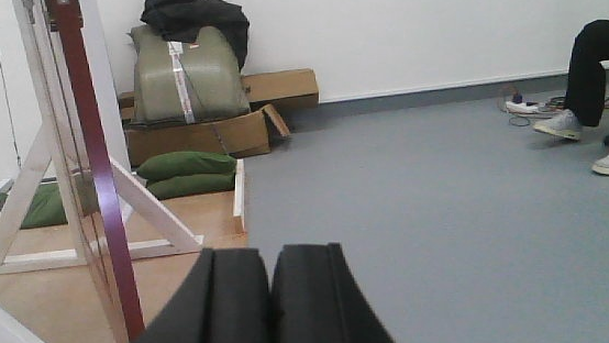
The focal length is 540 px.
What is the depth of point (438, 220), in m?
2.131
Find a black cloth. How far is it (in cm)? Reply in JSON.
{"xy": [176, 12], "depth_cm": 307.9}
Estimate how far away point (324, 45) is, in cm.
350.2
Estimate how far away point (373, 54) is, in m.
3.535
